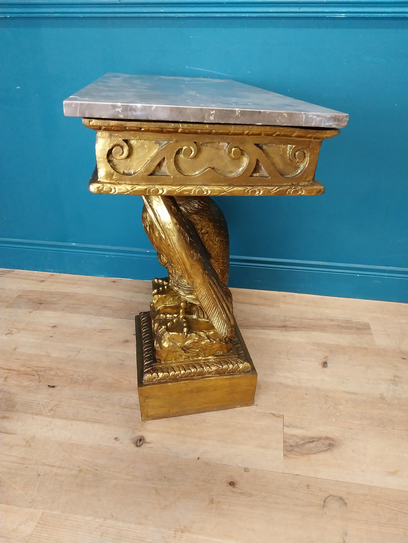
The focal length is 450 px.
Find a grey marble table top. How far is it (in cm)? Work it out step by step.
Position in the image: (194, 101)
Edges: (66, 99), (346, 114)
Span in the image = √((346 − 66)² + (114 − 99)²) = 280 px
Physical span ≈ 45.0 cm
Depth = focal length × physical span ÷ span in the image = 450 × 45.0 ÷ 280 = 72.3 cm
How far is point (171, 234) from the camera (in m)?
0.881
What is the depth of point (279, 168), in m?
0.770
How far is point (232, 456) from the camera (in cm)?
94.3
